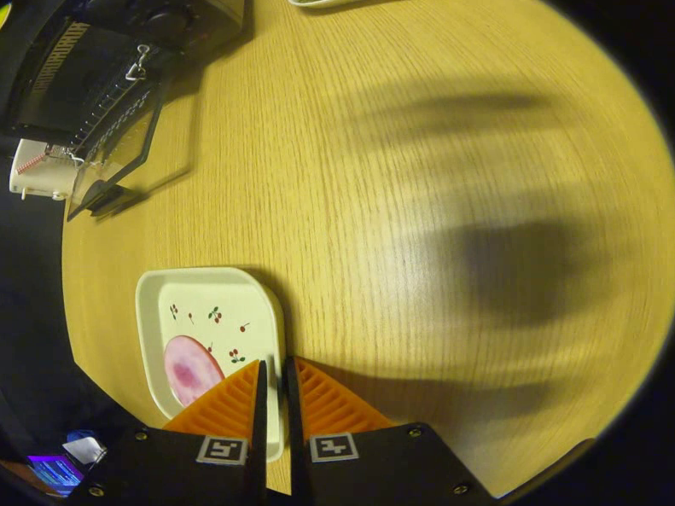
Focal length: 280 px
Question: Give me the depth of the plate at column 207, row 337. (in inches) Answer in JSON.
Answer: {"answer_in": 6.3}

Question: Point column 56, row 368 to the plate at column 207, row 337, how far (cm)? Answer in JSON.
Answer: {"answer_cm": 88.6}

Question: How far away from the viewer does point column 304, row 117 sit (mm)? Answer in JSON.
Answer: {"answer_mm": 143}

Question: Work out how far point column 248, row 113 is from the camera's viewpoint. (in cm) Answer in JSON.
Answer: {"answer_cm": 16.1}

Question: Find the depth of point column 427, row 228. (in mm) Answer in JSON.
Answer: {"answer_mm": 117}

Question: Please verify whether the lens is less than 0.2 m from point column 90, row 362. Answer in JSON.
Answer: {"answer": false}

